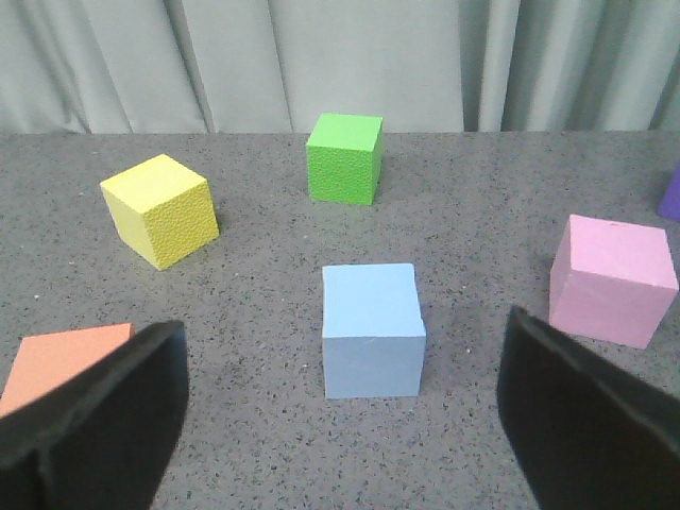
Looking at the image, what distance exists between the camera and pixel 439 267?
1.390ft

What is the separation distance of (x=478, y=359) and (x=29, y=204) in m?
0.433

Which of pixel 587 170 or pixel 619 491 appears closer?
pixel 619 491

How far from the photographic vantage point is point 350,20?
52.8 centimetres

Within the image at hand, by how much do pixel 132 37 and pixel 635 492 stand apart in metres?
0.567

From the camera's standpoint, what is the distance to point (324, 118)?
49.4 centimetres

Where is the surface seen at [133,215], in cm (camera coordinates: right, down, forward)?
(-15.8, -1.2, 39.9)

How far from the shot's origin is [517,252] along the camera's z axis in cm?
43.4

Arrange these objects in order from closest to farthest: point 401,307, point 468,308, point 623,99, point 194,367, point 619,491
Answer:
point 619,491 → point 401,307 → point 194,367 → point 468,308 → point 623,99

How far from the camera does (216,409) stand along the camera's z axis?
33.0 cm

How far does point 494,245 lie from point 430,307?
0.301ft

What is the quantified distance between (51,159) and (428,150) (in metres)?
0.404

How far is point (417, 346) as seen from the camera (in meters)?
0.301

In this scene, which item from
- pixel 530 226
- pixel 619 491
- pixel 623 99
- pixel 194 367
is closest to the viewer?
pixel 619 491

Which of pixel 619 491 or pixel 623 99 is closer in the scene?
pixel 619 491

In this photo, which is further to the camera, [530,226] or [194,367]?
[530,226]

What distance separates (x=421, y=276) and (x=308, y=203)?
0.451 feet

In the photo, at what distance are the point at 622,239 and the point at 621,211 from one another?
0.134m

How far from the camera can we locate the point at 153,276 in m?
0.422

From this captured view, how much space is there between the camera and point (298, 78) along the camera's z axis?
569mm

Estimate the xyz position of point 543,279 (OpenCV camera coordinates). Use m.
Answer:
(0.158, 0.038, 0.409)

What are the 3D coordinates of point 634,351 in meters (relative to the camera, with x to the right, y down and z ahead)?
(0.200, 0.081, 0.357)

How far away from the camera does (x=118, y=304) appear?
39.9cm
